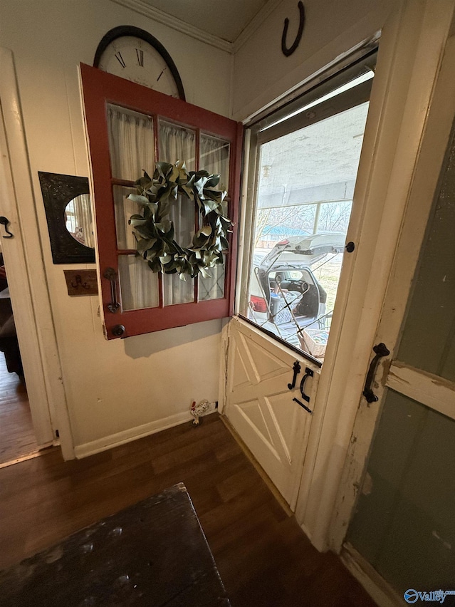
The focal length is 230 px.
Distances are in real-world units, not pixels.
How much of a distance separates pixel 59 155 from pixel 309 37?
1.23 meters

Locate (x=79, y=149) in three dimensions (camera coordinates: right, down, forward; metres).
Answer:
(-0.74, -0.77, 1.15)

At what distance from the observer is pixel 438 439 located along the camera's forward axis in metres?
0.74

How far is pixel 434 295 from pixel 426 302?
1.2 inches

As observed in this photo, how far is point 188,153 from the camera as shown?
1.32 metres

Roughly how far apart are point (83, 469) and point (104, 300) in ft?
3.83

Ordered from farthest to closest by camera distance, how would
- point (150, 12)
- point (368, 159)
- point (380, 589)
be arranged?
point (150, 12) → point (380, 589) → point (368, 159)

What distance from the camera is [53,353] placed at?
1.31 metres

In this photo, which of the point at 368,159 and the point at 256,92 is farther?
the point at 256,92

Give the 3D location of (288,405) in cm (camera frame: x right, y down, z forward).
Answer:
(34, 57, 128)

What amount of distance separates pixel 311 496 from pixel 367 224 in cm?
128

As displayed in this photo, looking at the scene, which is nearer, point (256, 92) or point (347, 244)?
point (347, 244)

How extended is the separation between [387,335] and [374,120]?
0.72 meters

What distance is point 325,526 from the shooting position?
1088 mm

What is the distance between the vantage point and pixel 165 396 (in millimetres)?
1744

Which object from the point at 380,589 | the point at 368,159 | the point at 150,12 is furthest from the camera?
the point at 150,12

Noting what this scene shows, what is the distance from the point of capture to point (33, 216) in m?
1.13

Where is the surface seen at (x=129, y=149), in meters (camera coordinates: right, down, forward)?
(-0.51, -0.80, 1.20)

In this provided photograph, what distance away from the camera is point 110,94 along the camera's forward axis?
100cm

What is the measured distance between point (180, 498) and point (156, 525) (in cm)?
10

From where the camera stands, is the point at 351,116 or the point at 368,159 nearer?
the point at 368,159

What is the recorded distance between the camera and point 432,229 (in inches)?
27.3

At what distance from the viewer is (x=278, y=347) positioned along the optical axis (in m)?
1.29
